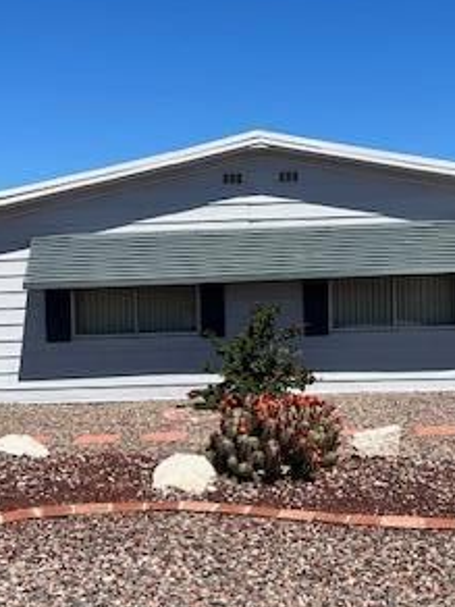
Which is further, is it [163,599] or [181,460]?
[181,460]

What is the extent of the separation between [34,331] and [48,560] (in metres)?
10.1

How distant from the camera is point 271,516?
6619 millimetres

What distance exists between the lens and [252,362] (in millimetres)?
8686

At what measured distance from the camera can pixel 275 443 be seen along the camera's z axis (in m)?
7.41

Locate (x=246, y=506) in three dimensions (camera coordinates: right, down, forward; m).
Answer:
(0.12, 1.26, 6.79)

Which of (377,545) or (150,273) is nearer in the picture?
(377,545)

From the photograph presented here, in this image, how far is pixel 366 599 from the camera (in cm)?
529

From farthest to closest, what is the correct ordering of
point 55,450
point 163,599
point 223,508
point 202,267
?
point 202,267 > point 55,450 > point 223,508 > point 163,599

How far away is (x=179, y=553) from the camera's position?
5949 millimetres

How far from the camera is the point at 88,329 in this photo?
15.9 m

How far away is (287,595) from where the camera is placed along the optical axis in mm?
5360

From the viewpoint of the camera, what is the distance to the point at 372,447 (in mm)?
8476

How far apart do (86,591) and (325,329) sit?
33.9ft

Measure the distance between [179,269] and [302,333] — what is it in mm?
1972

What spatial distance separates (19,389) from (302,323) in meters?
4.15

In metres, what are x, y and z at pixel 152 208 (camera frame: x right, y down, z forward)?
(-1.06, -1.35, 15.63)

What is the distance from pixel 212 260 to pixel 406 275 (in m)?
2.69

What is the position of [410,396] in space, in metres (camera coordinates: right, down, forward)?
(2.50, 1.27, 14.93)

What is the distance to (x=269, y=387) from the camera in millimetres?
8472

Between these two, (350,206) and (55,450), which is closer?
(55,450)

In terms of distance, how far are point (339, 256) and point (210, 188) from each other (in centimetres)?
210

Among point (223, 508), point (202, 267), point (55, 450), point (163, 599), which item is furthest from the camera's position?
point (202, 267)
